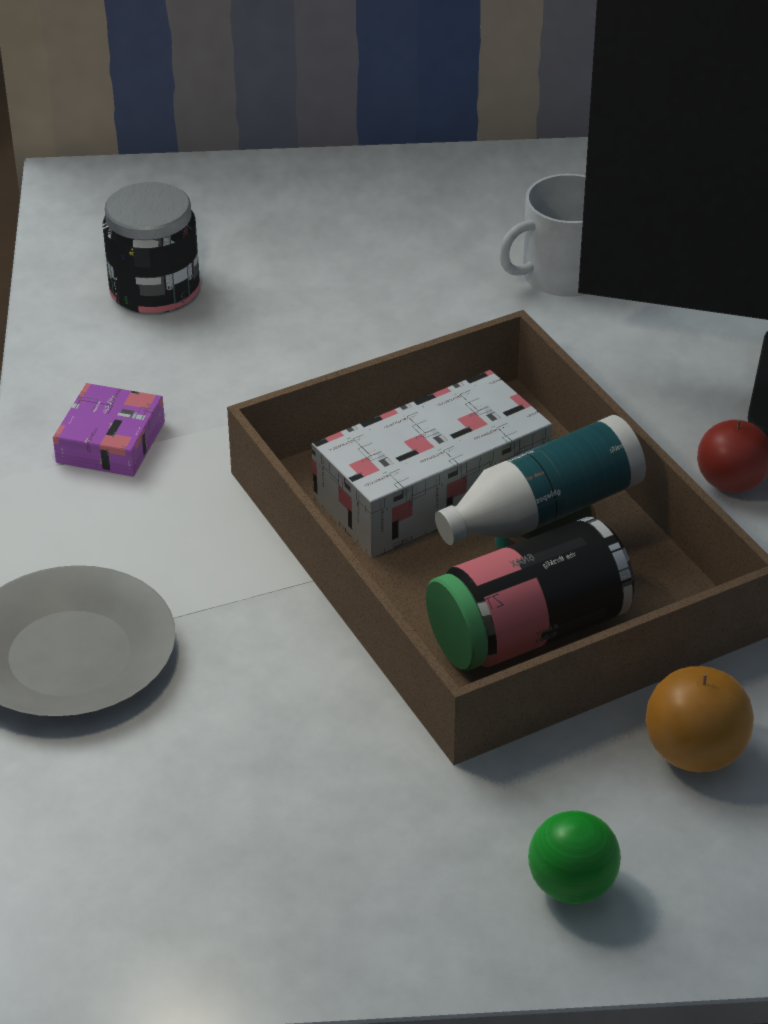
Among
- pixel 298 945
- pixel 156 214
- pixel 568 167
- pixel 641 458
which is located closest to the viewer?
pixel 298 945

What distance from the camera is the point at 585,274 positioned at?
2053 mm

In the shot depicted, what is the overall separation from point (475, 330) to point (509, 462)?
217mm

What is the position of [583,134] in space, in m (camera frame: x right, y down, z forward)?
(0.216, -0.408, 2.411)

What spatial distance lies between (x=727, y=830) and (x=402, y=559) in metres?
0.385

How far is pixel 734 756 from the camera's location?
168.6 centimetres

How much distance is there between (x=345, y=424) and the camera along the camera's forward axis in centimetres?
201.0

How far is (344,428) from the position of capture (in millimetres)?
2013

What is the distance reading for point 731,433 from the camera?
193.3 cm

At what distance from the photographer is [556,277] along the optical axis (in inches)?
85.72

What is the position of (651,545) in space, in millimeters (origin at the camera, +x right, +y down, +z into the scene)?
(229, 29, 1908)

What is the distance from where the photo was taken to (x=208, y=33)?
7.554ft

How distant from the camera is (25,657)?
1.807 metres

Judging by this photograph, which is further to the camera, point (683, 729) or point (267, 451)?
point (267, 451)

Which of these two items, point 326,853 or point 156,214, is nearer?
point 326,853

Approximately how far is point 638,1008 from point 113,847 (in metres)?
0.405

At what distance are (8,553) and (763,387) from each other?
0.706 m
